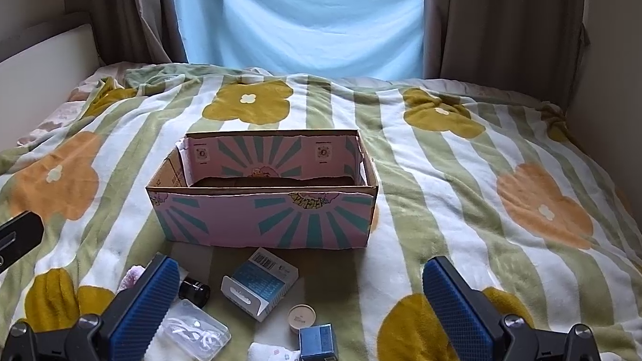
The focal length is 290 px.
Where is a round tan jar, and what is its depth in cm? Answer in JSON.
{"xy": [300, 318], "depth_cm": 32.1}
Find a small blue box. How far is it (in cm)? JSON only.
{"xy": [317, 343], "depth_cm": 28.3}
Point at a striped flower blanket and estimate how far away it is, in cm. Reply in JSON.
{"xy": [463, 185], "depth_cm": 49.3}
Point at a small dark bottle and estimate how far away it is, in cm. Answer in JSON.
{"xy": [195, 288], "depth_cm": 34.6}
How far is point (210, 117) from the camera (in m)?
0.735
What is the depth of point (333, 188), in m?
0.356
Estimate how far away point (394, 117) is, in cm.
75.1
